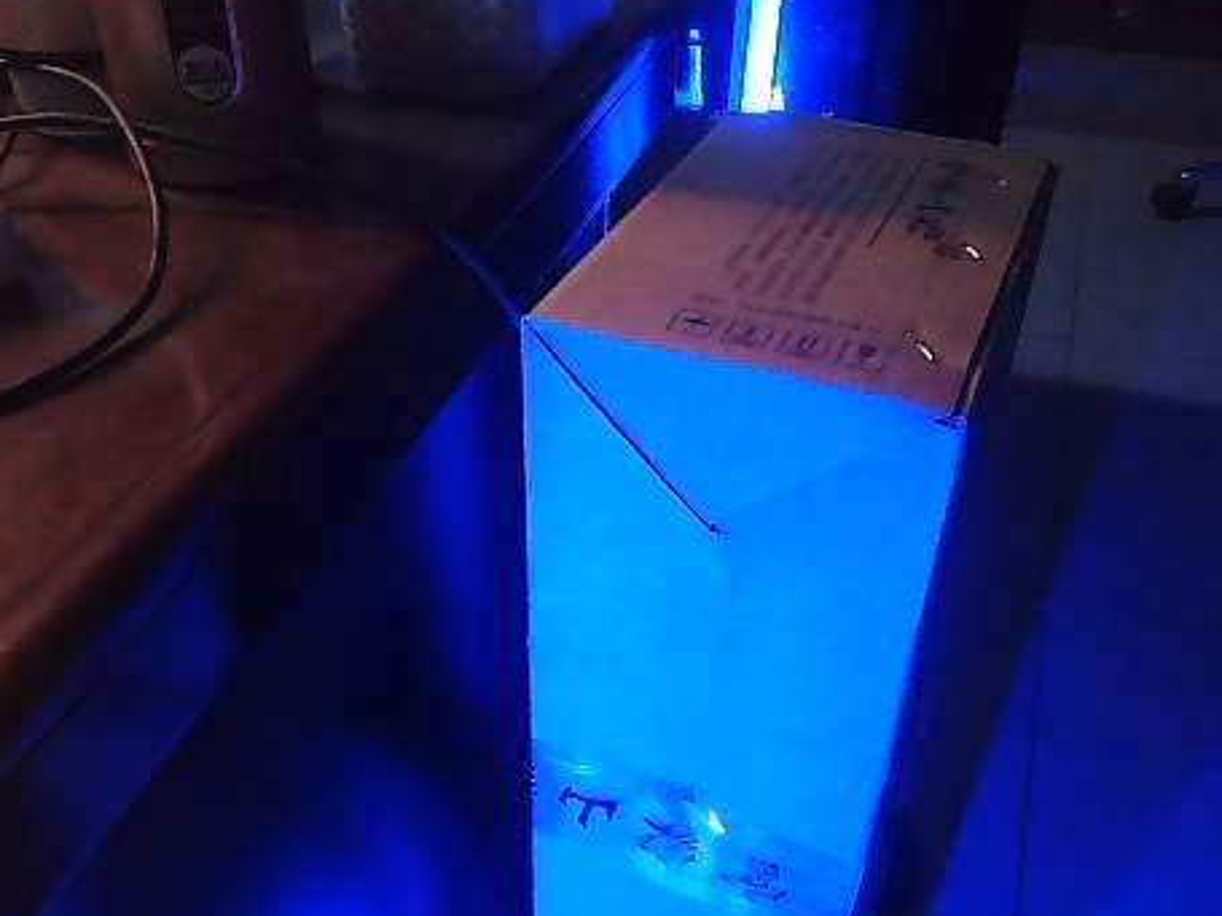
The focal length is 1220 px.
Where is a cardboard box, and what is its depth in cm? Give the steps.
Pixel: (780, 578)
Endpoints: (531, 596), (906, 690)
Apparent span = √((906 - 531)² + (690 - 596)²) = 387 px
Actual span ≈ 11.2 cm
Distance from the camera = focal length × actual span / apparent span = 1220 × 11.2 / 387 = 35.3 cm
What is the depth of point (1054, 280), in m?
2.09
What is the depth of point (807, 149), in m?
0.40
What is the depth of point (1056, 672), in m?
1.36
